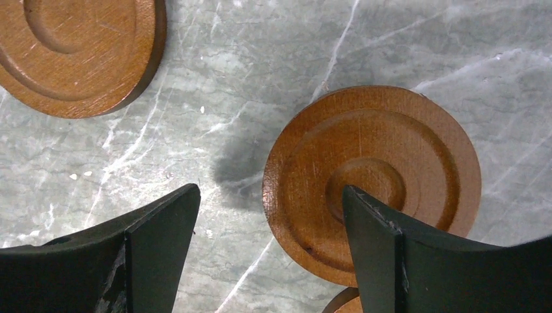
how about the coaster @ x=306, y=182, is it farther than 20 cm from the camera
no

Can you estimate how far the spot at pixel x=135, y=62 is from the coaster @ x=306, y=182? [cm] A rough figure will do.
11 cm

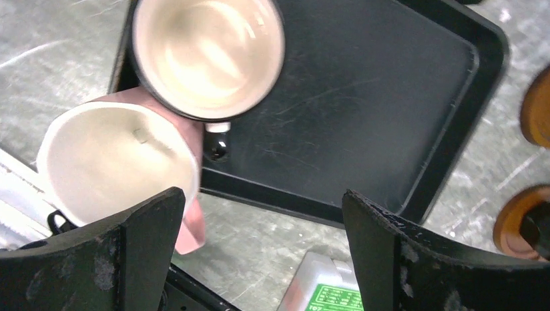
how about the pink cup @ x=114, y=158, is it farther than 10 cm from the camera
yes

Can you estimate how far the spot at pixel x=512, y=162 is from the pink cup @ x=114, y=158? [cm] A rough figure will do.
44 cm

